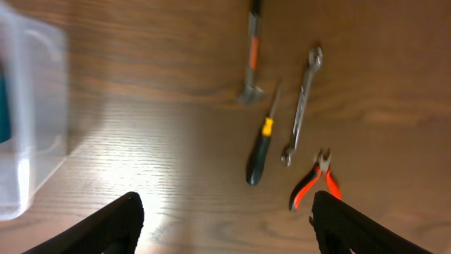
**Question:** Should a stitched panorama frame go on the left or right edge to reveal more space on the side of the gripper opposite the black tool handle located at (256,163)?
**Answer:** left

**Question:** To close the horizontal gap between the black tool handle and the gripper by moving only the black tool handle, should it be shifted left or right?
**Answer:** left

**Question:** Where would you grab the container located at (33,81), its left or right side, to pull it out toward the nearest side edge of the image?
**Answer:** left

